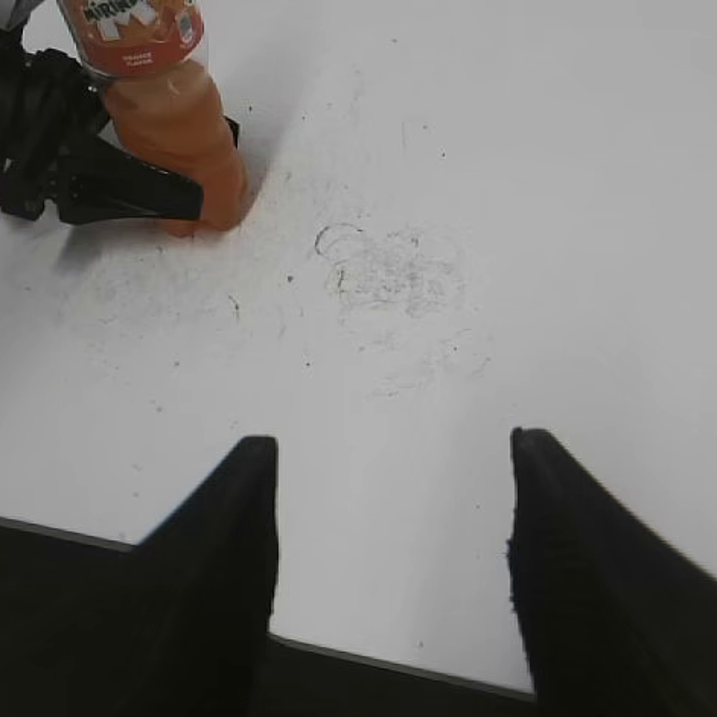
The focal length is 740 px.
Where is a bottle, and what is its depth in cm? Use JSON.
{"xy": [143, 46], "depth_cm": 31.5}
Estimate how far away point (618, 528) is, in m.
0.088
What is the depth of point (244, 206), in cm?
45.0
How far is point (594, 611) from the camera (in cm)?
7.6
